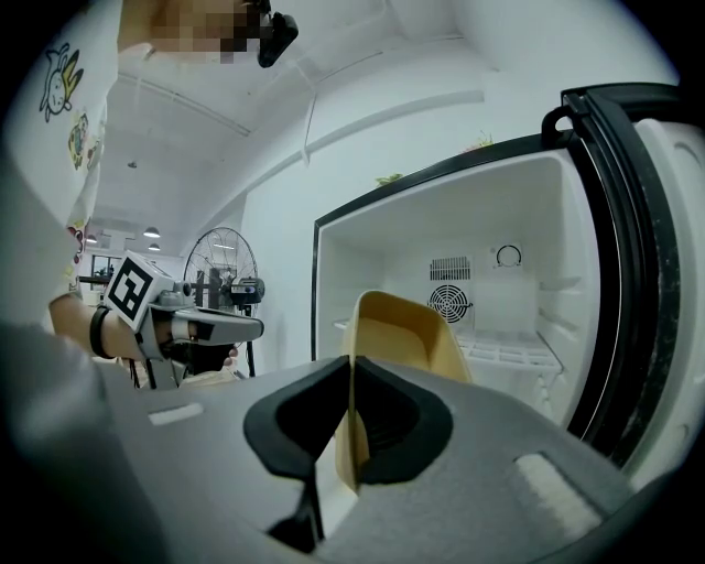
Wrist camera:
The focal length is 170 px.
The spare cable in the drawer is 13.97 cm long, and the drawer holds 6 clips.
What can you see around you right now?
I'm looking past my gripper's dark jaws, which hold a yellowish object, towards an open refrigerator with a white interior. On the left, a person's arm is next to another gripper device with a black-and-white marker on it, and a large fan stands behind it. The walls and ceiling are white, with lamps hanging in the background.
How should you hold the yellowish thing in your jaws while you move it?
Firmly but gently, keeping it steady
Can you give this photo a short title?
Gripper at an open fridge
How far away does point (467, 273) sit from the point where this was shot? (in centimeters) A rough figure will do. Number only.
30
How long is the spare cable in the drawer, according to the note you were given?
The spare cable is 13.97 cm long.
